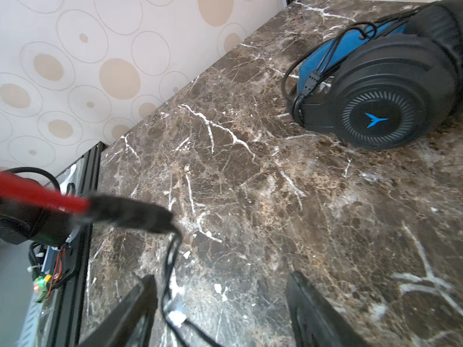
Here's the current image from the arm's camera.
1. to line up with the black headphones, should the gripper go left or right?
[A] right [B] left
[A] right
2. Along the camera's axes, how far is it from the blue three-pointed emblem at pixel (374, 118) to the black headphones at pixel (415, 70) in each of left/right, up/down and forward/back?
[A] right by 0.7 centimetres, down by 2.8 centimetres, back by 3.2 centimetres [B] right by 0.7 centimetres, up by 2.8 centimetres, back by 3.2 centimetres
[B] right by 0.7 centimetres, up by 2.8 centimetres, back by 3.2 centimetres
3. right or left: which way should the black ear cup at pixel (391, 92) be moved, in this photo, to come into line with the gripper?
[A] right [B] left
[B] left
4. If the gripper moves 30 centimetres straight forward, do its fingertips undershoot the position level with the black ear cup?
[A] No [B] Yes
[A] No
